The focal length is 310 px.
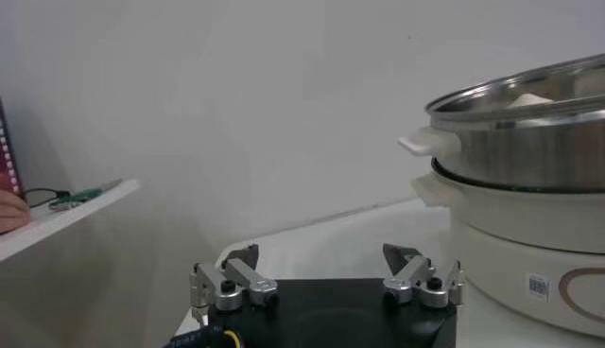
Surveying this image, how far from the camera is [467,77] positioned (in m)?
0.604

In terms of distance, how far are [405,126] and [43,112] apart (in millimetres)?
771

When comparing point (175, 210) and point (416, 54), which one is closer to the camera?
point (416, 54)

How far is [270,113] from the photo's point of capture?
642 millimetres

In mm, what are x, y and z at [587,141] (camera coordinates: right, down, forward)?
(202, -25, 221)

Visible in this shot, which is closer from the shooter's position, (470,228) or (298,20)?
(470,228)

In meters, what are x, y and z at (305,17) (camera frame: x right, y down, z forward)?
(0.001, -0.304, 0.590)

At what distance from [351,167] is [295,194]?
13.5cm

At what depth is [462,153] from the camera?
30.5 centimetres

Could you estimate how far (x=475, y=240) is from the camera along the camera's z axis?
33.7 centimetres

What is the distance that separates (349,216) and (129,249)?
0.531 metres

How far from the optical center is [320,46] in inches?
23.73

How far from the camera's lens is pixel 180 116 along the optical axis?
653mm

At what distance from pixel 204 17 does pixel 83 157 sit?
40.9 centimetres

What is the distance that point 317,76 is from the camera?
61.8 cm

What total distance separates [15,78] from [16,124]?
99mm

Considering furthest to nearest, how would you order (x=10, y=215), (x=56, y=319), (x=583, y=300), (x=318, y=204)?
(x=56, y=319)
(x=318, y=204)
(x=10, y=215)
(x=583, y=300)

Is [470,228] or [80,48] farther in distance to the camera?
[80,48]

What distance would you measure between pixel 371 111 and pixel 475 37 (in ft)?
0.770

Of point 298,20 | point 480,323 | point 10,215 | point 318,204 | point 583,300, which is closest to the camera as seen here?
point 583,300

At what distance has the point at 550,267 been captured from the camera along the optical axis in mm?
271

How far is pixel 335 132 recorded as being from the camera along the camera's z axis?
64.7 centimetres

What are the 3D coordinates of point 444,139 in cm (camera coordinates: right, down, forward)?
(14.0, -3.8, 31.1)
